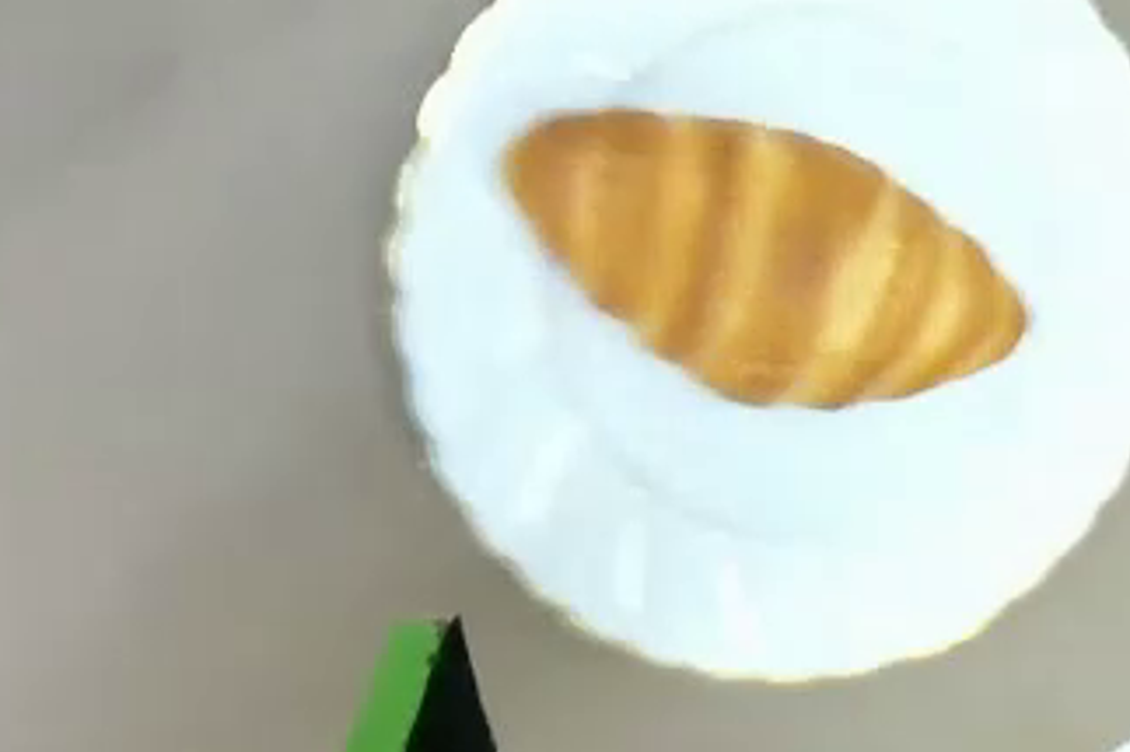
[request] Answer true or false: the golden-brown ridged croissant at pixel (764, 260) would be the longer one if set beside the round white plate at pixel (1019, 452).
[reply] false
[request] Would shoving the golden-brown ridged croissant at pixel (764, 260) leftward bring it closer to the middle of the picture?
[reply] yes
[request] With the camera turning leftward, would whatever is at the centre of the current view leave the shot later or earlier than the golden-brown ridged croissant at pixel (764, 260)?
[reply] later
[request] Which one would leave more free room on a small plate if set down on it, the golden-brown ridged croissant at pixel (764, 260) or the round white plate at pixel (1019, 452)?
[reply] the golden-brown ridged croissant
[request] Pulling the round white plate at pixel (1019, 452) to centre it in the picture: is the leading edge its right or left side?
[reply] left
